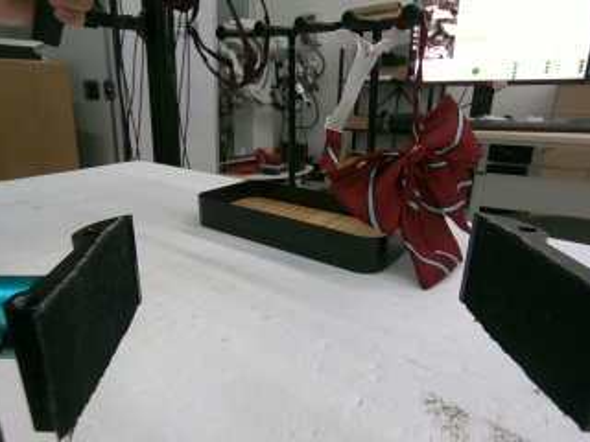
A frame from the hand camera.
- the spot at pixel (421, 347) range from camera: 22.4 centimeters
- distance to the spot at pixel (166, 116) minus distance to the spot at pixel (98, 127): -71.2 centimeters
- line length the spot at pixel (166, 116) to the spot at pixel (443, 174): 128.8 centimeters
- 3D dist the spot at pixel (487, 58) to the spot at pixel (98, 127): 189.7 centimeters
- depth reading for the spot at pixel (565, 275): 7.6 centimeters
